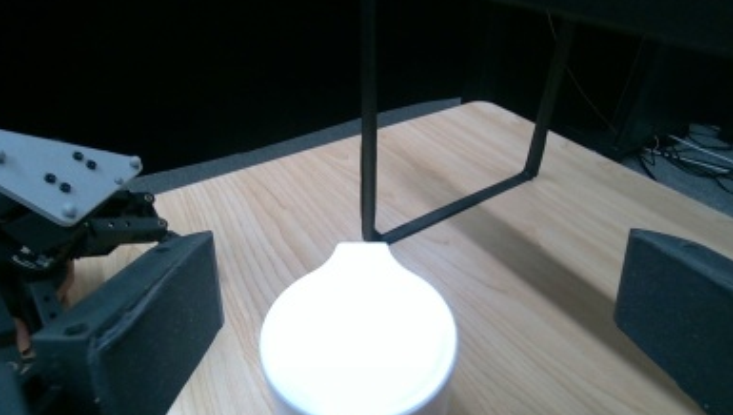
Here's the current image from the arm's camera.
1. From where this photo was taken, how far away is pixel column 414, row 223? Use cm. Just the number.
33.2
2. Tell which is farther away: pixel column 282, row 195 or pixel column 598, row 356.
pixel column 282, row 195
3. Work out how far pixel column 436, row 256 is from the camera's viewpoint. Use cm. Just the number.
30.4
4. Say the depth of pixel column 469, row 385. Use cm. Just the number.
22.4
